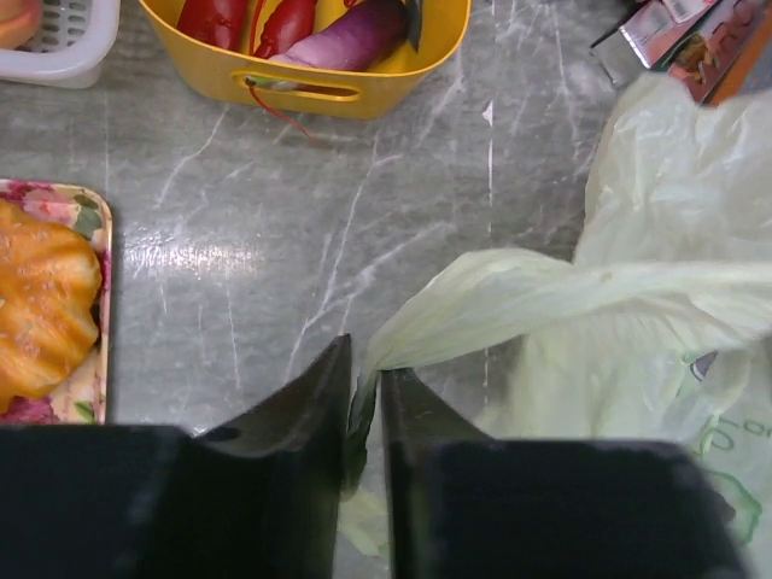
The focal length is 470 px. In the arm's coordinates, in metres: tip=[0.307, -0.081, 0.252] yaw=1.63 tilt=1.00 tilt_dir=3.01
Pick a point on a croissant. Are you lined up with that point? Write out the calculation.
Croissant: at (42, 302)
Spot straight below the gripper: (292, 338)
Offset right in the picture ~ -0.161 m
Offset up in the picture ~ 0.022 m
Picture right, in the arm's axes = (cos(yaw), sin(yaw)) = (cos(1.63), sin(1.63)) = (-0.059, 0.998)
Picture up, in the arm's axes = (-sin(yaw), cos(yaw)) = (-0.998, -0.059)
Move = offset right * picture right + offset up * picture up = -0.161 * (-0.059, 0.998) + 0.022 * (-0.998, -0.059) = (-0.012, -0.162) m
Goal = tip + move = (0.307, -0.081) + (-0.012, -0.162) = (0.295, -0.243) m
Distance to move = sqrt((-0.012)**2 + (-0.162)**2) = 0.162 m
Lined up (within 0.02 m)? 0.162 >= 0.02, so no
